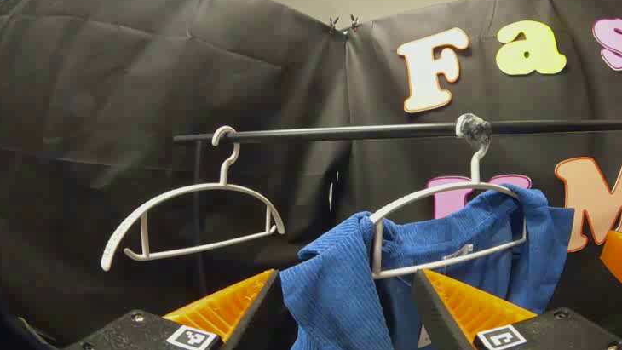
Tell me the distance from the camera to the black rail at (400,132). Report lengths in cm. About 28.4 cm
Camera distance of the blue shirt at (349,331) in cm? About 17.5 cm
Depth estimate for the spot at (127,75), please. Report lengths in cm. About 49.1 cm
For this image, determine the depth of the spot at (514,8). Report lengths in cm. About 52.6 cm
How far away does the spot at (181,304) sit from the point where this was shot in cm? About 58.1 cm
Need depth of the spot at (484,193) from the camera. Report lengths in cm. About 29.5 cm
